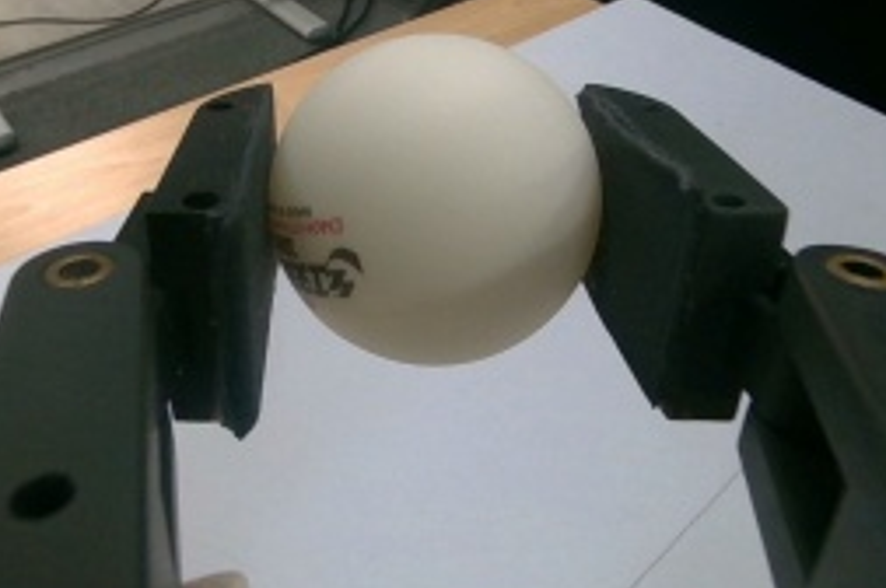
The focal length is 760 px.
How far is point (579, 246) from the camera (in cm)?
10.2
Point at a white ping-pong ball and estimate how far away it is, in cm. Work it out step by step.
Position in the image: (435, 169)
Edges: (435, 36), (435, 362)
Size in the image = 362 - 36 = 326 px
True size ~ 4.5 cm
Distance = focal length * true size / size in the image = 760 * 4.5 / 326 = 10.5 cm
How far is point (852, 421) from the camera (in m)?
0.06
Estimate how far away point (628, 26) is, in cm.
60.8
